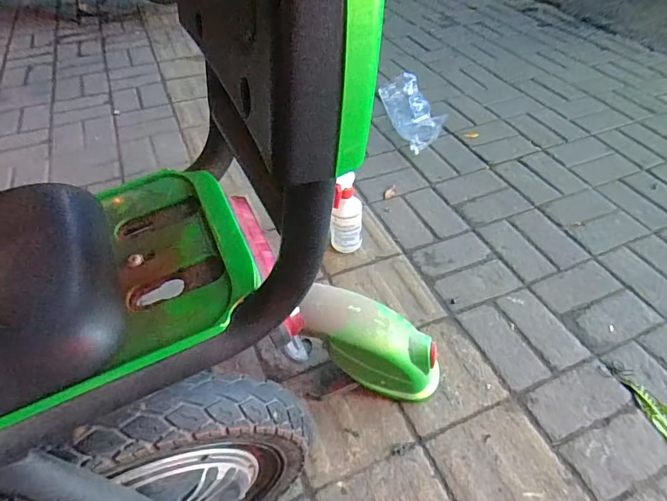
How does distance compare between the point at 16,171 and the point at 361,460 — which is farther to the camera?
the point at 16,171

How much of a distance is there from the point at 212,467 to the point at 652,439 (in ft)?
2.418

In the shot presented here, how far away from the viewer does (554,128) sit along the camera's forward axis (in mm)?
1425

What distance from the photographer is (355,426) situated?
754 millimetres

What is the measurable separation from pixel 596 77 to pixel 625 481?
1574 mm

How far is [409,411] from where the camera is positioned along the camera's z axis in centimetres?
77.5

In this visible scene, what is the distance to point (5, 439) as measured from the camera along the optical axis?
0.197 meters

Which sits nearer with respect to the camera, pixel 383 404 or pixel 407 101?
pixel 383 404

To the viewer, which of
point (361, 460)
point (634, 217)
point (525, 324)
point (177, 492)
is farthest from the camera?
point (634, 217)

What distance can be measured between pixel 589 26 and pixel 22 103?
8.006 feet

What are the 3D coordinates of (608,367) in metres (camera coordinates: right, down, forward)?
(0.527, 0.225, 0.835)

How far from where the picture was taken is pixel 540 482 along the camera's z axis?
0.692 metres

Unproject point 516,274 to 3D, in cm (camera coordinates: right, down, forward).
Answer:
(42.3, 5.6, 100.4)

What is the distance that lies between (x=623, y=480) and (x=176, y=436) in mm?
720

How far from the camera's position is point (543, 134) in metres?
1.399

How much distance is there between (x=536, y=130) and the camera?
4.633ft

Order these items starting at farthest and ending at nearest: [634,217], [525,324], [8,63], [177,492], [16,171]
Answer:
[8,63] → [16,171] → [634,217] → [525,324] → [177,492]

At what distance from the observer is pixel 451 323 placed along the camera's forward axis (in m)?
0.907

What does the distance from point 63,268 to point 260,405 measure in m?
0.250

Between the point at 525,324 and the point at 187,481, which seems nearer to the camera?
the point at 187,481

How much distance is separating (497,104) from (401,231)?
773 millimetres

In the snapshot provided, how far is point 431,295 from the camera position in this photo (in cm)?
95.9

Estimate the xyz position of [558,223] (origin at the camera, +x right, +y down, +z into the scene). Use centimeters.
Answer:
(58.1, -7.0, 112.2)
